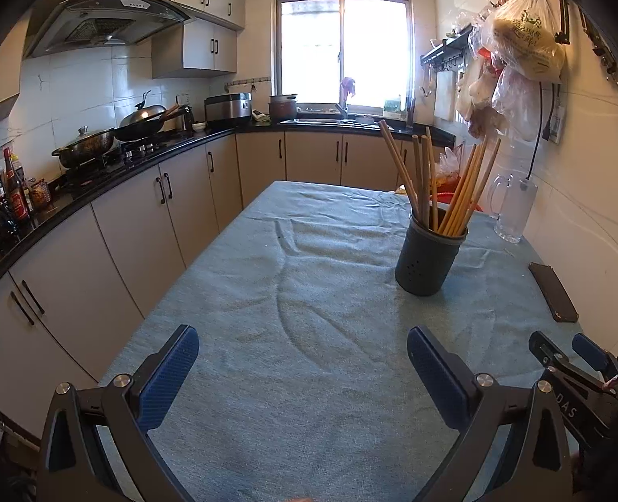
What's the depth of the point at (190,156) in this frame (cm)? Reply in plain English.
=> About 112 cm.
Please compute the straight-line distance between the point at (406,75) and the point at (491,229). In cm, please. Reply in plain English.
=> Approximately 175 cm.
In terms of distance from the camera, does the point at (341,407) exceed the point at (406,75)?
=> nope
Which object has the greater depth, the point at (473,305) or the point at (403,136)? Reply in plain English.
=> I'd go with the point at (403,136).
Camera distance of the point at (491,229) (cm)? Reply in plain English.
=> Its depth is about 50 cm.
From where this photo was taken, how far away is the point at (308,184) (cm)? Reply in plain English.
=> It's about 65 cm away.
